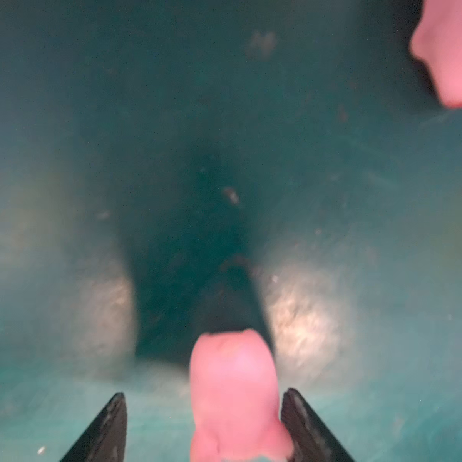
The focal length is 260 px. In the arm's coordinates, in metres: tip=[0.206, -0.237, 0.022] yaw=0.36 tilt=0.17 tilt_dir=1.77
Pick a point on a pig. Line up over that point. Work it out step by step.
Pig: pixel (233, 400)
Going straight down, the gripper lands at: (203, 397)
Error right in the picture ≈ 0.009 m
Error up in the picture ≈ 0.007 m
Picture right, in the arm's axes = (cos(yaw), sin(yaw)) = (cos(0.36), sin(0.36)) = (0.936, 0.352)
Picture up, in the arm's axes = (-sin(yaw), cos(yaw)) = (-0.352, 0.936)
Move = error right × picture right + error up × picture up = 0.009 × (0.936, 0.352) + 0.007 × (-0.352, 0.936) = (0.006, 0.010) m
Goal = tip + move = (0.206, -0.237) + (0.006, 0.010) = (0.212, -0.227) m
Length of the move = √(0.006² + 0.010²) = 0.012 m
Lined up already (within 0.02 m)? 0.012 < 0.02, so yes
